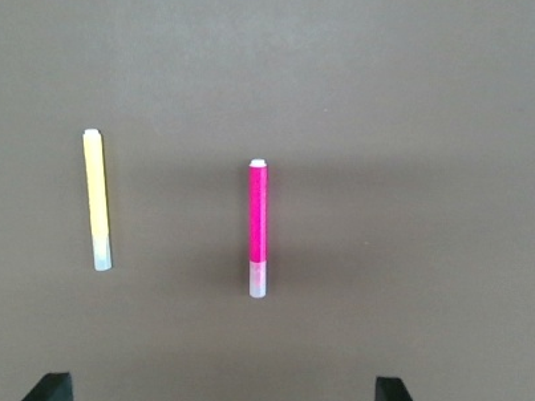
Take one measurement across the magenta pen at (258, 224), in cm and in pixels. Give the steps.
Actual size ≈ 13.3 cm
Edge pixels: (258, 160), (258, 298)
Size in the image = 298 − 160 = 138 px
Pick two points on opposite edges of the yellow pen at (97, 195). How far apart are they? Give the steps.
Actual size ≈ 13.4 cm
Edge pixels: (92, 129), (104, 270)
Size in the image = √((104 − 92)² + (270 − 129)²) = 142 px
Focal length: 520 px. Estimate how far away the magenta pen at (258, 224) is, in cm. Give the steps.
Distance = focal length × actual size / size in the image = 520 × 13.3 / 138 = 50.1 cm
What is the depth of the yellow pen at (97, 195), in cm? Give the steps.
Distance = focal length × actual size / size in the image = 520 × 13.4 / 142 = 49.1 cm
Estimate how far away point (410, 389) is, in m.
0.526
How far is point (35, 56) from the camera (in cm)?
45.6
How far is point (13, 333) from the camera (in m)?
0.509
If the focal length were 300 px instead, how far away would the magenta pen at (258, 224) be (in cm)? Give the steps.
Distance = focal length × actual size / size in the image = 300 × 13.3 / 138 = 28.9 cm
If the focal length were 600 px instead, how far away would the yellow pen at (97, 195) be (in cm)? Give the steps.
Distance = focal length × actual size / size in the image = 600 × 13.4 / 142 = 56.6 cm
